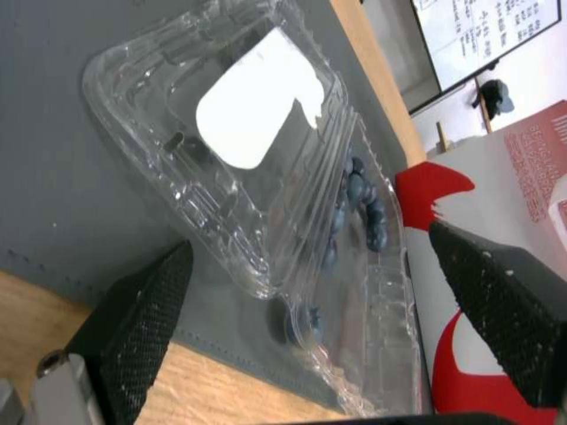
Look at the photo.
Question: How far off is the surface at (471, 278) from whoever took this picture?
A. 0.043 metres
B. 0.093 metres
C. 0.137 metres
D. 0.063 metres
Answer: B

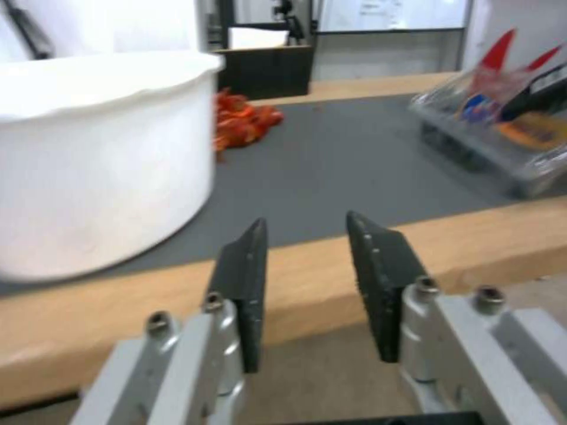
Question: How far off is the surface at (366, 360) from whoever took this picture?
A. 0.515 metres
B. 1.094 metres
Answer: B

